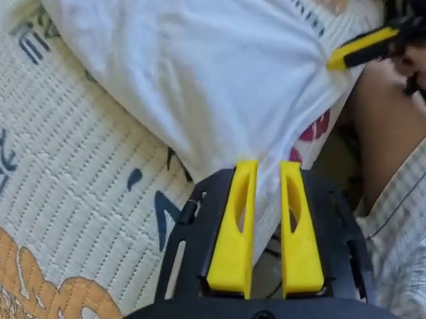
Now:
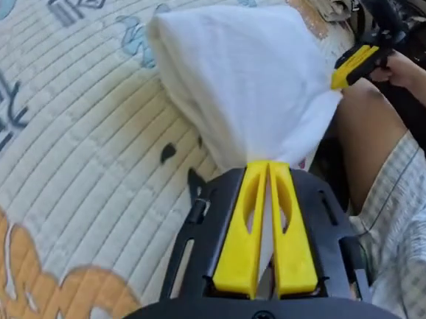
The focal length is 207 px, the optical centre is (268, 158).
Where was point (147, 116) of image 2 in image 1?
[113, 143]
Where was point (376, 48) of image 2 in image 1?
[396, 32]
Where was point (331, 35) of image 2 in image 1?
[352, 9]
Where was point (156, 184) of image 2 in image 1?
[125, 209]
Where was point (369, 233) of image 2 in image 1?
[372, 240]
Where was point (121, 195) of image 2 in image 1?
[96, 220]
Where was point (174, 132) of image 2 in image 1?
[139, 157]
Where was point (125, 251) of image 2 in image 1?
[103, 266]
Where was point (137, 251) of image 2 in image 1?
[113, 266]
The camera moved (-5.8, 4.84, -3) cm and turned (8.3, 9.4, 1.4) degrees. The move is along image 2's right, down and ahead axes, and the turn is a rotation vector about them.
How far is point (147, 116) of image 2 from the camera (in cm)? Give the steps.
Same point in image 1: (113, 143)
Lens distortion: too large to triangulate
Depth ≈ 16.2 cm
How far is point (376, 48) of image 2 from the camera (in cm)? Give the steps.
Same point in image 1: (396, 32)
Lens distortion: too large to triangulate
Depth ≈ 30.0 cm
